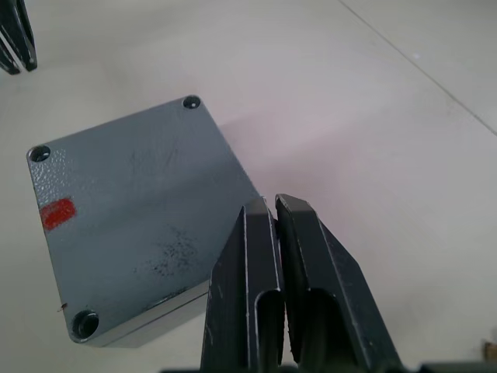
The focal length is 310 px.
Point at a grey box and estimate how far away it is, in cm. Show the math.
Pixel: (142, 192)
Edges: (50, 257), (255, 190)
Apparent size = sqrt((255 - 50)^2 + (257 - 190)^2) = 216 px
Physical size ≈ 7.4 cm
Depth = focal length * physical size / apparent size = 310 * 7.4 / 216 = 10.6 cm
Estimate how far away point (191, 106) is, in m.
0.14
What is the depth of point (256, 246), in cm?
7.9
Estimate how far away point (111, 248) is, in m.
0.10
